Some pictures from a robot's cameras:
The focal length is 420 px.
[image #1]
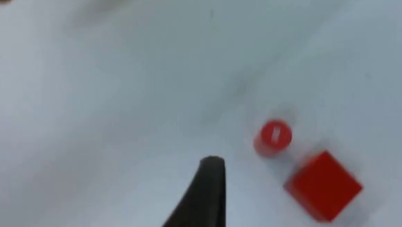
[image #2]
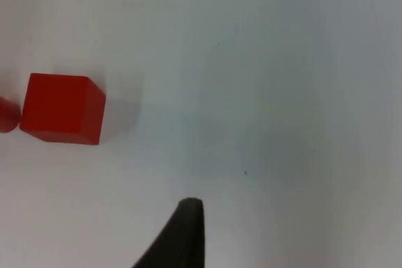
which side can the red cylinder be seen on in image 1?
right
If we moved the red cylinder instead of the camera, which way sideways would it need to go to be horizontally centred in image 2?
right
